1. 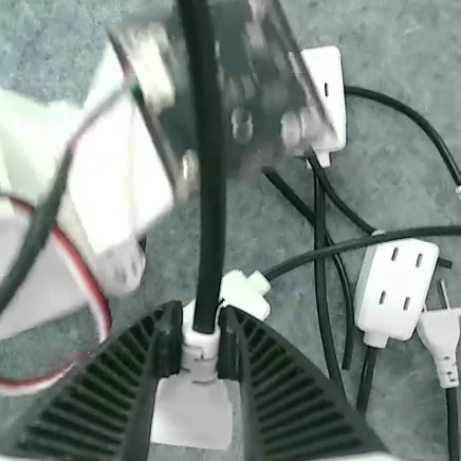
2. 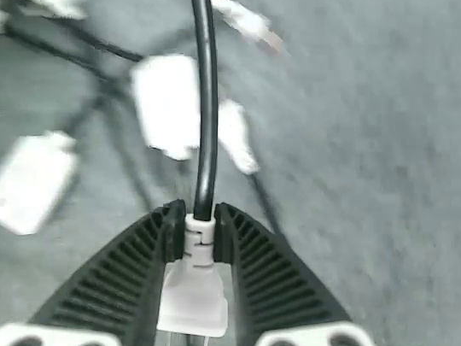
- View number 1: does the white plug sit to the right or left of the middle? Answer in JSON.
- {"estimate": "right"}
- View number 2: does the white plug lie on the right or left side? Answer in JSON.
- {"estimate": "left"}
